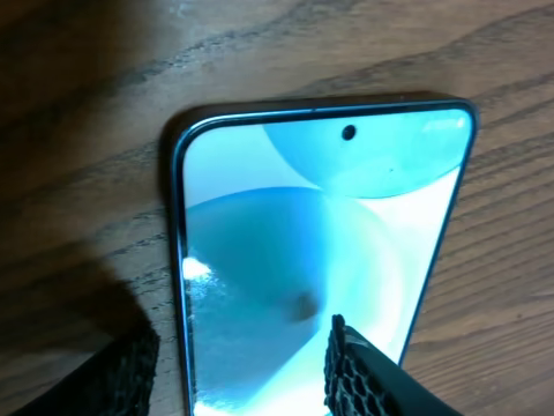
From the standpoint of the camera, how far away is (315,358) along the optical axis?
117 mm

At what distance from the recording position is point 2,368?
8.1 cm

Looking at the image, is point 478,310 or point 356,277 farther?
point 478,310

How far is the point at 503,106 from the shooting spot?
0.366 feet

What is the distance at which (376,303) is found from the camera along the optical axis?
116mm

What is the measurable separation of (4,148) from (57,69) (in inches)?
0.67

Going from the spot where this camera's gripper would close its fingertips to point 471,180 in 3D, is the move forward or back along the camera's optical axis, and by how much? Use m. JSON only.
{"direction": "forward", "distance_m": 0.026}

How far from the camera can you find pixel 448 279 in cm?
14.1

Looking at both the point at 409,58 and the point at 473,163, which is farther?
the point at 473,163

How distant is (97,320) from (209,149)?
0.164 feet

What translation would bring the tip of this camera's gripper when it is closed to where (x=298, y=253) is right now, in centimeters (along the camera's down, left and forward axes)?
(-2.2, -1.4, 0.0)

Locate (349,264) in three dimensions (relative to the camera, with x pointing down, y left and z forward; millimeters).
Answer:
(15, -19, 104)

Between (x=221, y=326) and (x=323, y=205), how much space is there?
41 mm

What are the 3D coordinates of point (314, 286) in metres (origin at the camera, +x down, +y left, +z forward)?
(0.021, -0.010, 0.102)

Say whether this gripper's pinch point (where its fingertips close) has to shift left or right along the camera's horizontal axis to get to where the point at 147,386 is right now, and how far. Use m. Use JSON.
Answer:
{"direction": "left", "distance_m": 0.022}

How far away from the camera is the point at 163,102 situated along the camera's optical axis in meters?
0.071

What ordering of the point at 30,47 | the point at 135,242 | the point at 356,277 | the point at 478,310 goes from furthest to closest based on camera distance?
the point at 478,310 → the point at 356,277 → the point at 135,242 → the point at 30,47

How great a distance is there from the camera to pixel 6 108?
0.060 m

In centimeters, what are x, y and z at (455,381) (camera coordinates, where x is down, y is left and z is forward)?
(8.3, -8.5, 18.6)

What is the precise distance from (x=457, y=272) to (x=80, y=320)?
0.125 metres

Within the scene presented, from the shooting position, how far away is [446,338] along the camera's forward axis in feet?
0.529

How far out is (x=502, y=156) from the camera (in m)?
0.121

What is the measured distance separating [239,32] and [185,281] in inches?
2.14

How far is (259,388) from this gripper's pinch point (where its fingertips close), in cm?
2.8

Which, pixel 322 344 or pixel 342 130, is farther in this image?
pixel 322 344

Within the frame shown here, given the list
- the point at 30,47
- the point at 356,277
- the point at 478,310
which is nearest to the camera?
the point at 30,47
